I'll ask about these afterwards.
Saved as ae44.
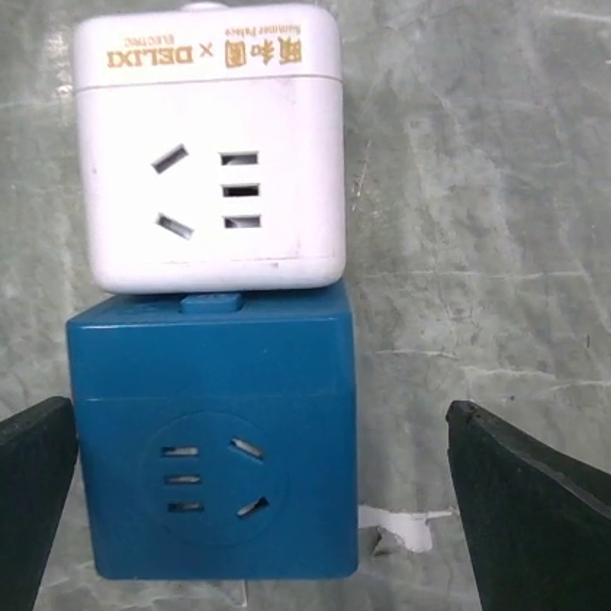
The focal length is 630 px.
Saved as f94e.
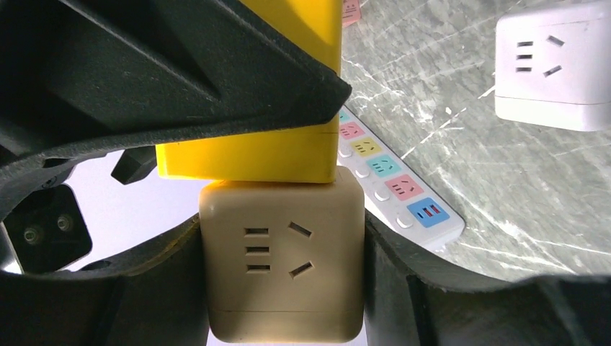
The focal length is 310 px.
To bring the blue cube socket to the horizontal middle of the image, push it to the left.
